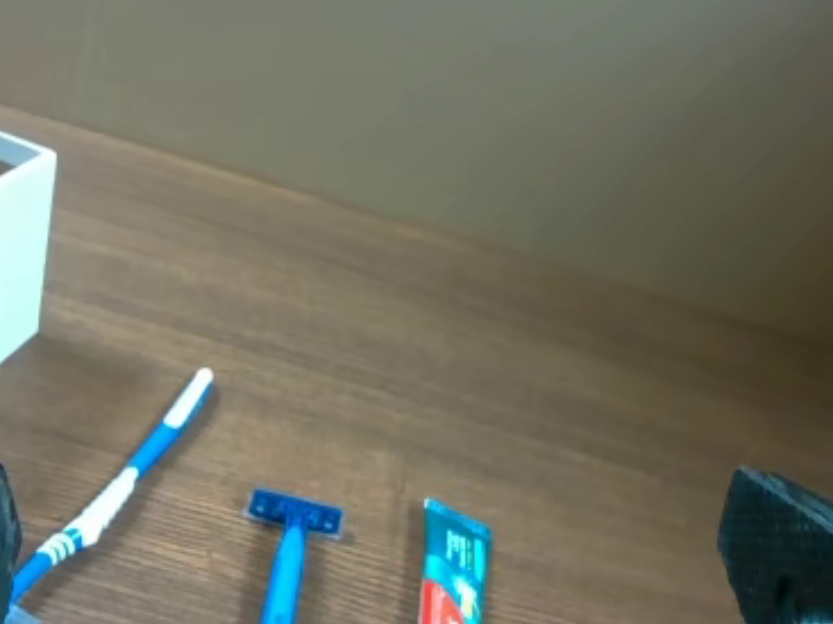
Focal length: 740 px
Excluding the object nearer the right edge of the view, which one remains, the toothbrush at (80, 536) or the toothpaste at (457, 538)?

the toothbrush

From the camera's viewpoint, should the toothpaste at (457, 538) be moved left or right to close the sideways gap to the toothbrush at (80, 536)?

left

